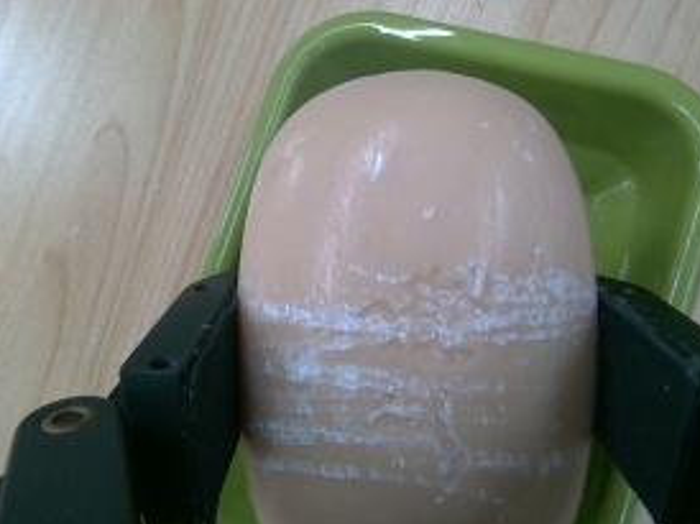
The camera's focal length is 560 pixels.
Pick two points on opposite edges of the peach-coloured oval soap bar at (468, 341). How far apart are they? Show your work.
True size ≈ 4.9 cm
Opposite edges: (241, 341), (593, 341)
Size in the image = 593 - 241 = 352 px
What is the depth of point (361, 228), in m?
0.071
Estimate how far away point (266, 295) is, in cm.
7.5
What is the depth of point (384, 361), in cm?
7.1
